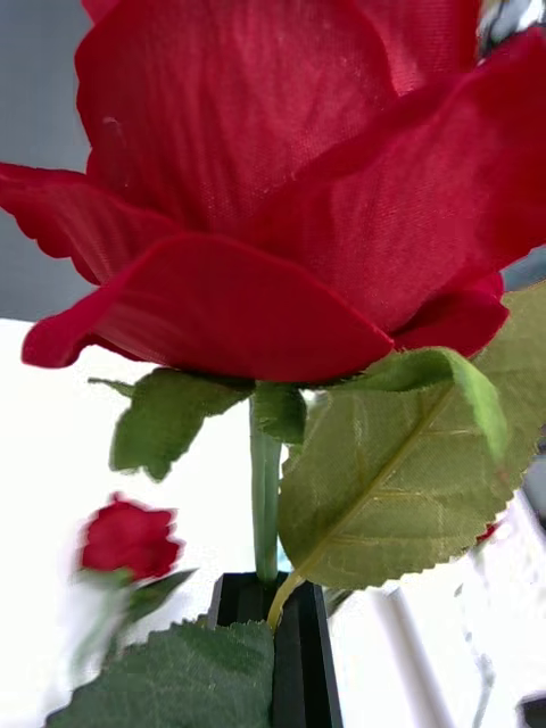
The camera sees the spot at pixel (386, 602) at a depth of 58.9 cm.
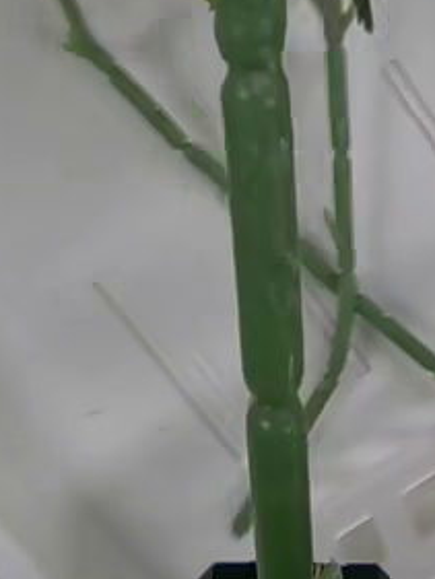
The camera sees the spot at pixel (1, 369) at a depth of 25.7 cm.
